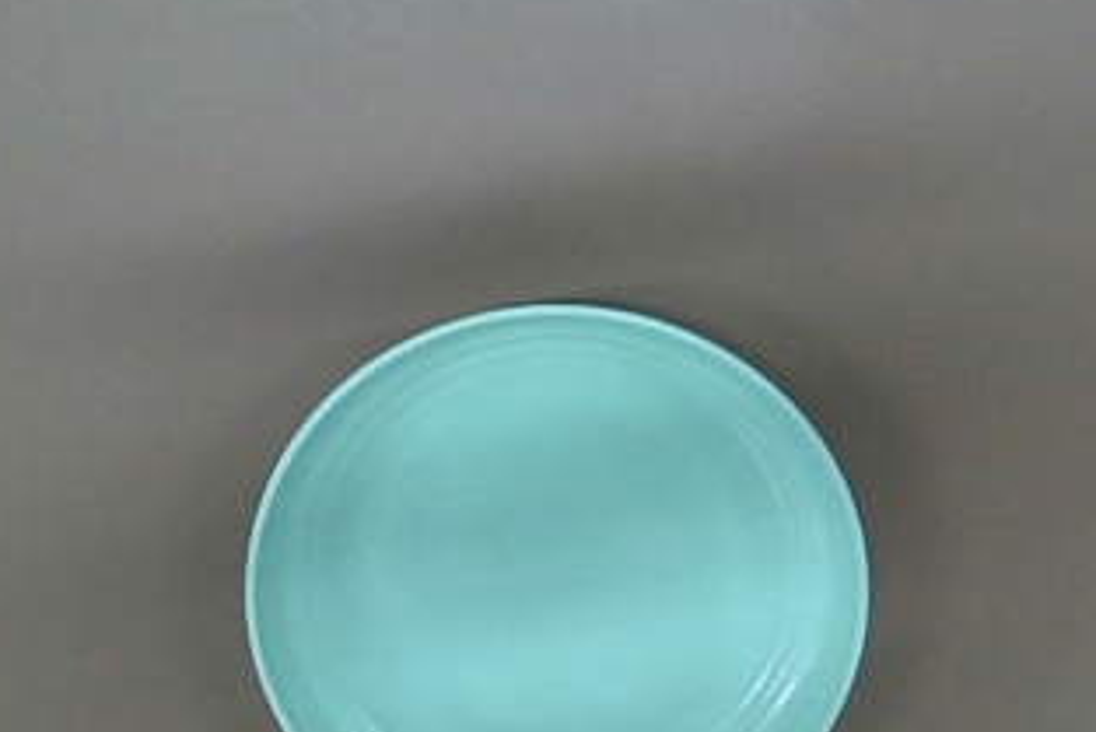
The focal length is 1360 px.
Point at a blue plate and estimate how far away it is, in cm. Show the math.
Location: (558, 565)
Edge pixels: (246, 591), (866, 591)
Apparent size = 866 - 246 = 620 px
Real size ≈ 19.7 cm
Distance = focal length · real size / apparent size = 1360 · 19.7 / 620 = 43.2 cm
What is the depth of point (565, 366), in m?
0.431
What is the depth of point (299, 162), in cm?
42.2
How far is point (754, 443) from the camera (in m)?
0.434
